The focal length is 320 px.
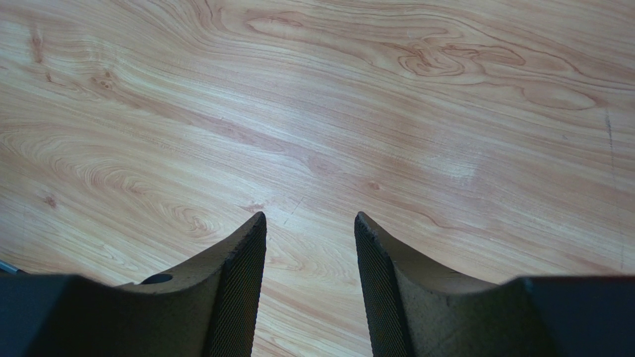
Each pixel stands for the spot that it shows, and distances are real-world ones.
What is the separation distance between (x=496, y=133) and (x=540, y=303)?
227 millimetres

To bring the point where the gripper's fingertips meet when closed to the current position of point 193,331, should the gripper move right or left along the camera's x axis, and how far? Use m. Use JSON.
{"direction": "left", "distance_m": 0.022}

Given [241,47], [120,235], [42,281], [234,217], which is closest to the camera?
[42,281]

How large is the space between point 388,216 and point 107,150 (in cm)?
29.1

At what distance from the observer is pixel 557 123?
0.215 meters

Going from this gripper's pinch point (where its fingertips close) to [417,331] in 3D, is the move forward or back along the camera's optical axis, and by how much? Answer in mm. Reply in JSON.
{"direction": "back", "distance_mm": 90}

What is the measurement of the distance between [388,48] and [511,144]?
0.112 metres

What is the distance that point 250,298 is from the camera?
10.7 cm

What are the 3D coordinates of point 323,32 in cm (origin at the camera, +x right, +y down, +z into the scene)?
(0.8, -11.2, 24.5)

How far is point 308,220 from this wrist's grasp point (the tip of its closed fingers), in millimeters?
135

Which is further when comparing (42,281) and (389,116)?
(389,116)

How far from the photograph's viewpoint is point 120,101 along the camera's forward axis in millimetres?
312

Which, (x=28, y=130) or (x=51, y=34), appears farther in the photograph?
(x=28, y=130)

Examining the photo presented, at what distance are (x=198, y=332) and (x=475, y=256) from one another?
9.52 inches

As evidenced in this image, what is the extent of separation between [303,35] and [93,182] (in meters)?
0.277

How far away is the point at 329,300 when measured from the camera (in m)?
0.294

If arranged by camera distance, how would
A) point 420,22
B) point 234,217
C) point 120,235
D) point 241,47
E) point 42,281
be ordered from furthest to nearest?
1. point 120,235
2. point 234,217
3. point 241,47
4. point 420,22
5. point 42,281

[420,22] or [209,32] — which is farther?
[209,32]

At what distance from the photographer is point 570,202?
0.732ft

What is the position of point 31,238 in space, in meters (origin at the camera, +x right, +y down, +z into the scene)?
(-0.350, 0.076, 0.394)

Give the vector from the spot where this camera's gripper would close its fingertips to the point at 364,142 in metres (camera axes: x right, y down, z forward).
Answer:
(0.042, -0.045, 0.105)

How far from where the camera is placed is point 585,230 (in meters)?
0.224

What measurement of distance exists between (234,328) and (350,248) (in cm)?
19.9

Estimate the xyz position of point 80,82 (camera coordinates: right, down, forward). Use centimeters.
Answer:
(-23.7, -9.6, 32.1)

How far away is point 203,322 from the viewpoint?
0.064 meters

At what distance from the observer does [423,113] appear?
0.780 feet

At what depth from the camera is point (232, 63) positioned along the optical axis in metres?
0.271
